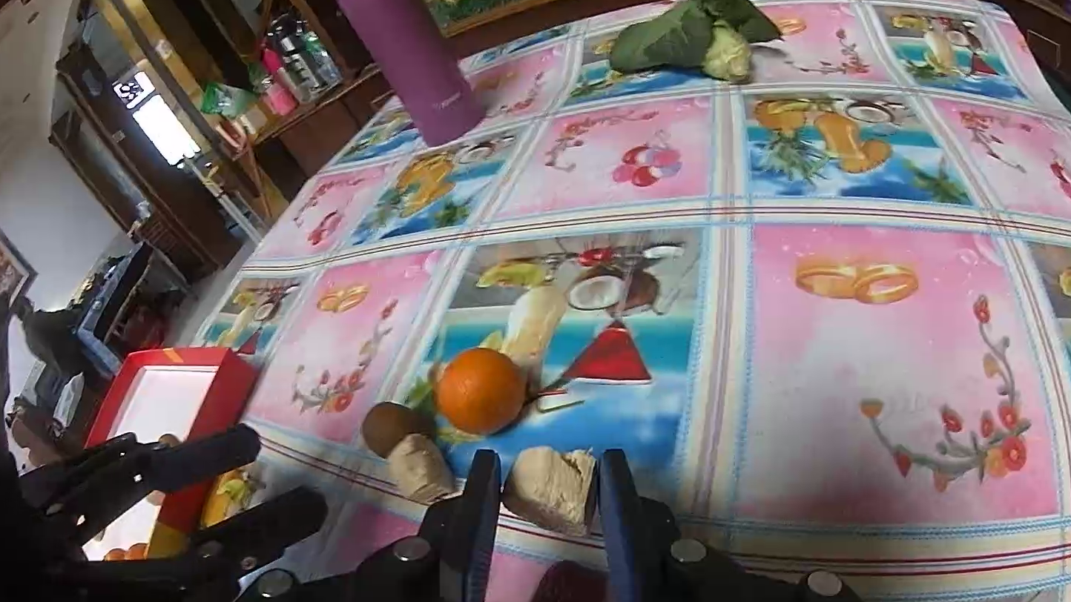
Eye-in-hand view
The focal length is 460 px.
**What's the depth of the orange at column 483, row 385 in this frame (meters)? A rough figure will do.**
That's 0.16 m.

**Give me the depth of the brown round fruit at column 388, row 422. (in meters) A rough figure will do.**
I'd estimate 0.17 m.

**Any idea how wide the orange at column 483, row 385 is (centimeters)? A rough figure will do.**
Approximately 3 cm.

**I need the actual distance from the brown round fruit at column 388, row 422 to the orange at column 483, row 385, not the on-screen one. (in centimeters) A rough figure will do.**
4 cm or so.

